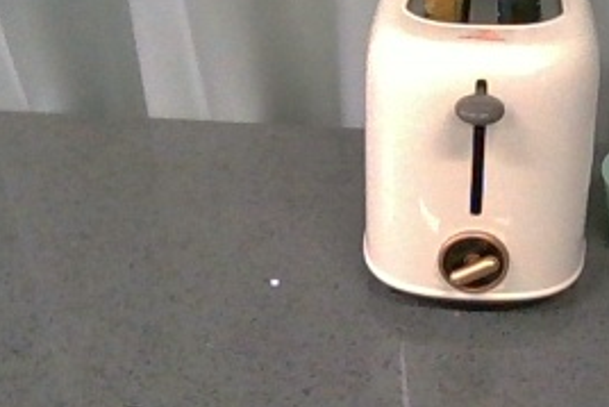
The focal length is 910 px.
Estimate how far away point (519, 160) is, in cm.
47.7
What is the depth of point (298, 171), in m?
0.71
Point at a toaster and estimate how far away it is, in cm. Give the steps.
Pixel: (485, 101)
Edges: (366, 123), (593, 126)
Apparent size = √((593 − 366)² + (126 − 123)²) = 227 px
Actual size ≈ 12.2 cm
Distance = focal length × actual size ÷ apparent size = 910 × 12.2 ÷ 227 = 48.9 cm
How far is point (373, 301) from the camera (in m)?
0.56
